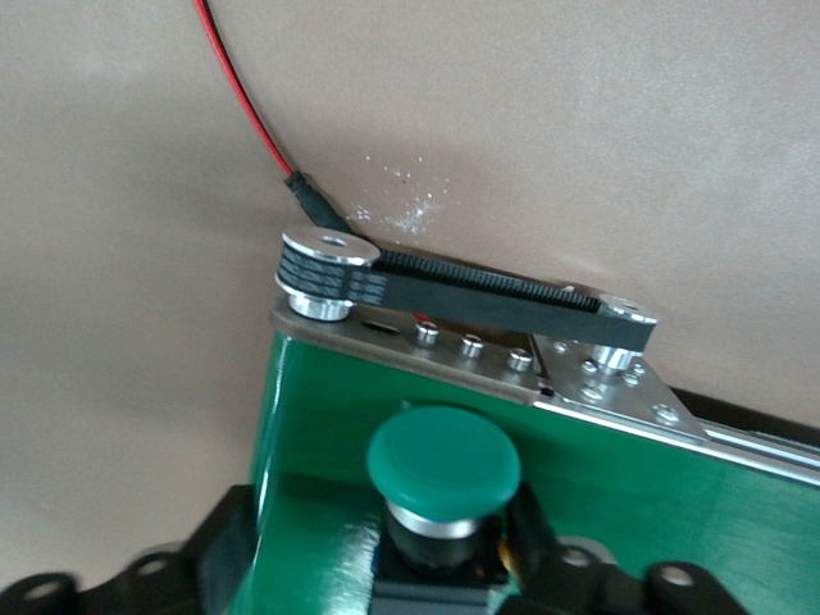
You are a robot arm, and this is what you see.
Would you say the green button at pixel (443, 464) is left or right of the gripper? Right.
